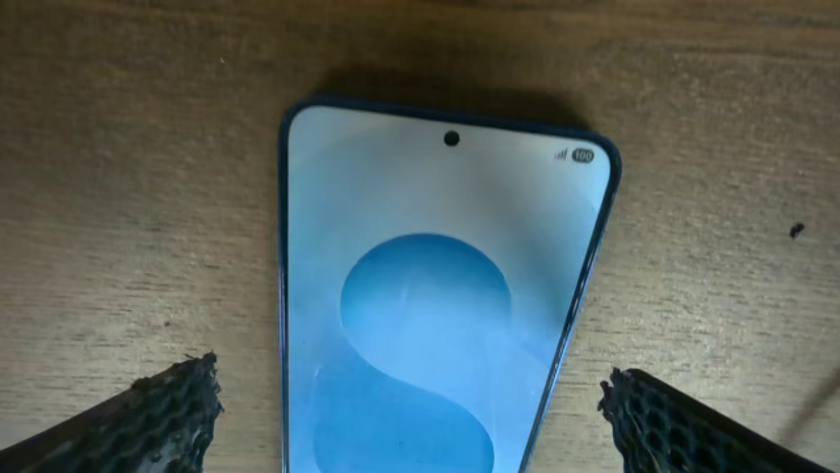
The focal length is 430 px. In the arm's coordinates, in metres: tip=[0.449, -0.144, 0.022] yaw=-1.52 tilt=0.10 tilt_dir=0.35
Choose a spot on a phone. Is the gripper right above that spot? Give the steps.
Phone: pixel (433, 302)
Spot straight below the gripper: (419, 344)
Gap right in the image ≈ 0.003 m
Gap up in the image ≈ 0.012 m
Image right, in the arm's axes = (cos(yaw), sin(yaw)) = (cos(-1.52), sin(-1.52)) = (0.051, -0.999)
Image up, in the arm's axes = (-sin(yaw), cos(yaw)) = (0.999, 0.051)
Move = gap right × image right + gap up × image up = 0.003 × (0.051, -0.999) + 0.012 × (0.999, 0.051) = (0.012, -0.002) m
New position = tip + move = (0.449, -0.144) + (0.012, -0.002) = (0.461, -0.146) m
Length of the move = √(0.012² + (-0.002)²) = 0.012 m
Lined up (within 0.02 m)? 0.012 < 0.02, so yes
